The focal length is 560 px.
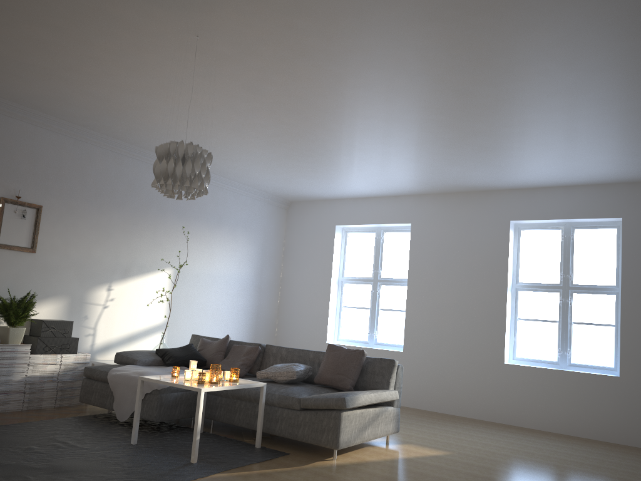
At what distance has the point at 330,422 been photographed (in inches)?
164

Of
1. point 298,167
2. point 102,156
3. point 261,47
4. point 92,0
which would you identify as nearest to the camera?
point 92,0

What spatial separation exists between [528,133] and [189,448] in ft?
12.5

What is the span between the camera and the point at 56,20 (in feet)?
11.6

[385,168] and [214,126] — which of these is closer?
[214,126]

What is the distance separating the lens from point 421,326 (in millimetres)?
7185

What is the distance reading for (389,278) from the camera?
7792 mm

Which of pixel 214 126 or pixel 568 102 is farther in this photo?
pixel 214 126

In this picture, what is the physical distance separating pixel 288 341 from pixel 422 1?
6.08 m

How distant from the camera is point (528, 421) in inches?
248

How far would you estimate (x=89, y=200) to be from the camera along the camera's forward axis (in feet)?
19.3

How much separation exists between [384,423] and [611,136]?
10.3ft

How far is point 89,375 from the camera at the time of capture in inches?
202

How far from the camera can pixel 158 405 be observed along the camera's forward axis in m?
4.60

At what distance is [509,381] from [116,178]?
504cm

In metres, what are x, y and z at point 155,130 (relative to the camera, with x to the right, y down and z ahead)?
(-1.67, -1.20, 5.61)

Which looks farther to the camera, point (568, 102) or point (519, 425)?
point (519, 425)

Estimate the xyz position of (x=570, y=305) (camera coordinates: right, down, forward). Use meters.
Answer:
(2.90, 0.66, 6.45)

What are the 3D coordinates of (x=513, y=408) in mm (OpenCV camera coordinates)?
(2233, 1835, 6418)

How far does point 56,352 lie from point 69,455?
5.91 feet

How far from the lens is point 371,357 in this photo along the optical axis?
5.04 meters

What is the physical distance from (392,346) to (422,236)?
5.14ft

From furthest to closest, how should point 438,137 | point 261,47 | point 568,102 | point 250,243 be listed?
1. point 250,243
2. point 438,137
3. point 568,102
4. point 261,47
